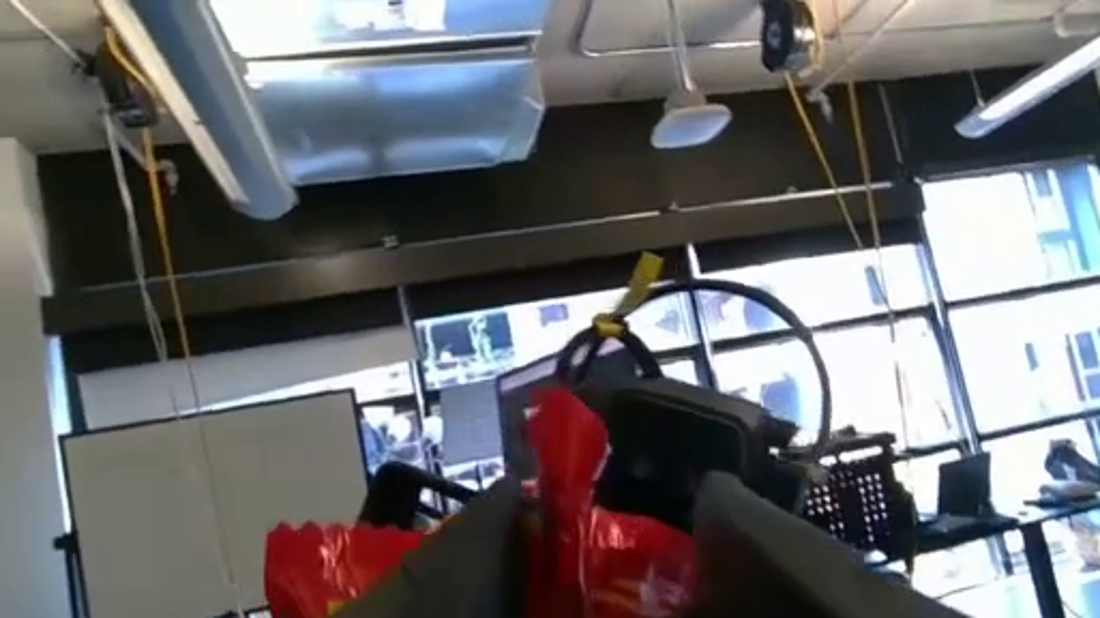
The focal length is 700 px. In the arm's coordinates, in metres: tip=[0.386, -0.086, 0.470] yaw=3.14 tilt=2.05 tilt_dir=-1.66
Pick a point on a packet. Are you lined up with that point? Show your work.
Packet: pixel (582, 563)
Where the gripper would land if lowered vertically: (632, 586)
Gap right in the image ~ -0.007 m
Gap up in the image ~ -0.004 m
Image right, in the arm's axes = (cos(yaw), sin(yaw)) = (cos(3.14), sin(3.14)) = (-1.000, 0.002)
Image up, in the arm's axes = (-sin(yaw), cos(yaw)) = (-0.002, -1.000)
Move = gap right * image right + gap up * image up = -0.007 * (-1.000, 0.002) + (-0.004) * (-0.002, -1.000) = (0.007, 0.004) m
Goal = tip + move = (0.386, -0.086) + (0.007, 0.004) = (0.393, -0.082) m
Distance to move = sqrt(0.007**2 + 0.004**2) = 0.008 m
Lined up (within 0.02 m)? 0.008 < 0.02, so yes
